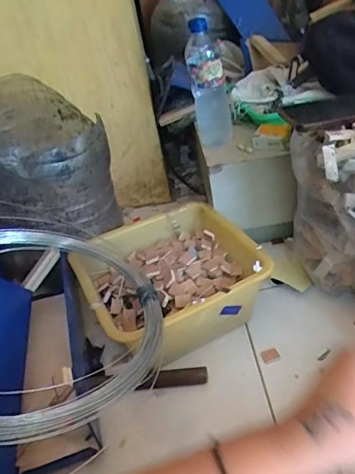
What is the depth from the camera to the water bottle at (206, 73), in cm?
82.1
